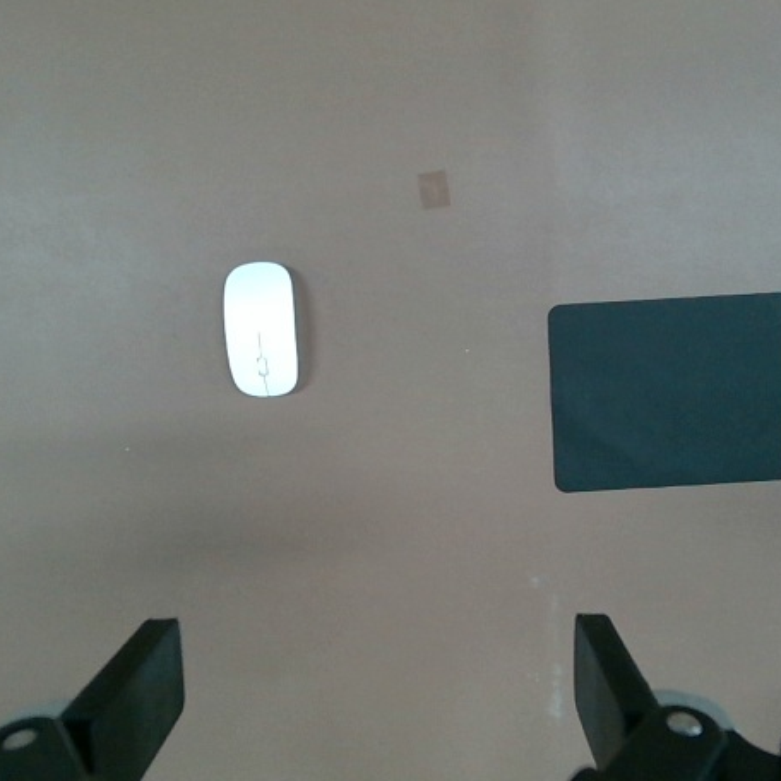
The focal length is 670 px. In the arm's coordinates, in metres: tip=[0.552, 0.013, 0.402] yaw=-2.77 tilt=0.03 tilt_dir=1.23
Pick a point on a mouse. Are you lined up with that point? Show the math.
Mouse: at (259, 300)
Going straight down, the gripper lands at: (422, 396)
Error right in the picture: about -0.133 m
Error up in the picture: about 0.085 m
Picture right, in the arm's axes = (cos(yaw), sin(yaw)) = (cos(-2.77), sin(-2.77)) = (-0.932, -0.363)
Picture up, in the arm's axes = (-sin(yaw), cos(yaw)) = (0.363, -0.932)
Move = error right * picture right + error up * picture up = -0.133 * (-0.932, -0.363) + 0.085 * (0.363, -0.932) = (0.155, -0.031) m
Goal = tip + move = (0.552, 0.013) + (0.155, -0.031) = (0.707, -0.018) m
Distance to move = sqrt(0.155^2 + (-0.031)^2) = 0.158 m
Lined up (within 0.02 m)? 0.158 >= 0.02, so no
